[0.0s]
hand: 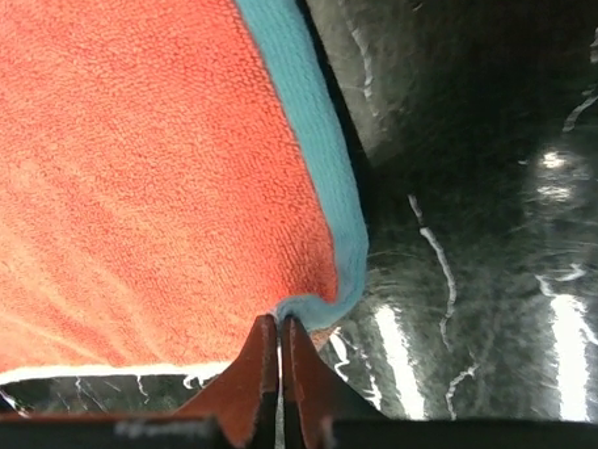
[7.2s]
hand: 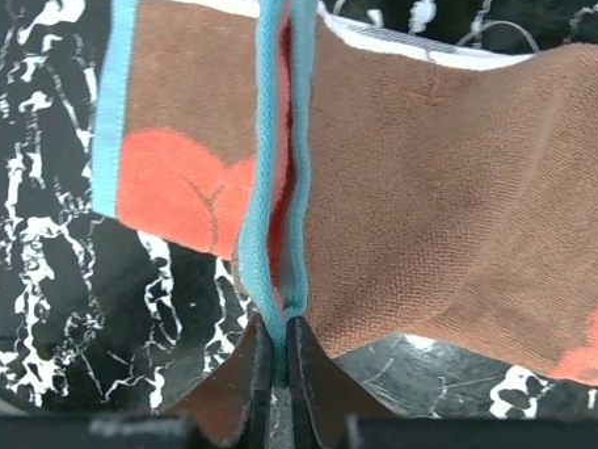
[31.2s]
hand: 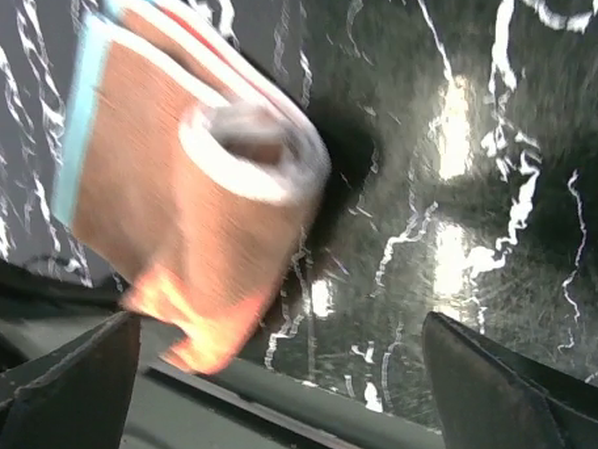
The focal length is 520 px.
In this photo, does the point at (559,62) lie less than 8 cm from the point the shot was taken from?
nope
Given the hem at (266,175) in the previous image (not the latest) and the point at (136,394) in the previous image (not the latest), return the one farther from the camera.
the point at (136,394) in the previous image (not the latest)
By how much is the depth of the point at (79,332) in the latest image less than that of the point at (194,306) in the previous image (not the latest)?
7.6 cm
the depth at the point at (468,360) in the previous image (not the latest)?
26.6 cm
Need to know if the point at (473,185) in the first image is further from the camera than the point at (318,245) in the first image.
nope
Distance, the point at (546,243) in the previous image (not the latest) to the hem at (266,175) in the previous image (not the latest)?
13.9 cm
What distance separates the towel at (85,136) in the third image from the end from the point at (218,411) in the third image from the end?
10.3 cm
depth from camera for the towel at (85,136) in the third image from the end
15.0 cm
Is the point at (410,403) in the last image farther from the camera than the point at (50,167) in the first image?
yep
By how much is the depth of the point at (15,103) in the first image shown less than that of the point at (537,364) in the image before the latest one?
7.9 cm
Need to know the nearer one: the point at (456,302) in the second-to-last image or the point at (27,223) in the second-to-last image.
the point at (456,302) in the second-to-last image
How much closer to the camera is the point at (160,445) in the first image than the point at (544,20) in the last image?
12.4 cm
